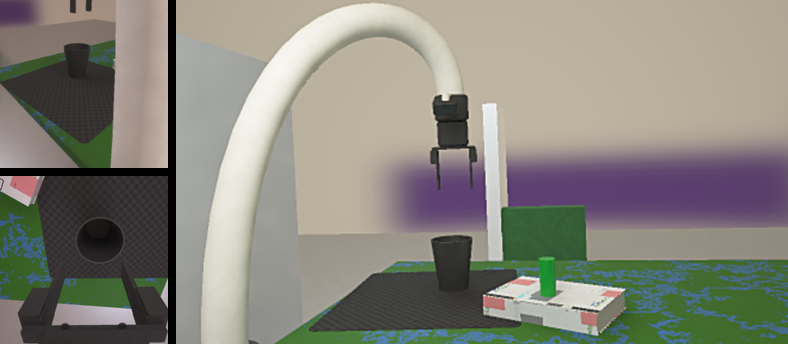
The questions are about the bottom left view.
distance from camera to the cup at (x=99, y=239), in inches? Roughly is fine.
14 in
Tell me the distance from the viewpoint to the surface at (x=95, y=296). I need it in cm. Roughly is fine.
46 cm
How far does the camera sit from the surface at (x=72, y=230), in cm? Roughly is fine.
37 cm
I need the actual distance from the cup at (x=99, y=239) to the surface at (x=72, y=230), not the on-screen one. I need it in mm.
69 mm
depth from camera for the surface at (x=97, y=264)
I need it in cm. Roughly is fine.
41 cm
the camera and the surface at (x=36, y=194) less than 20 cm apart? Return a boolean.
False
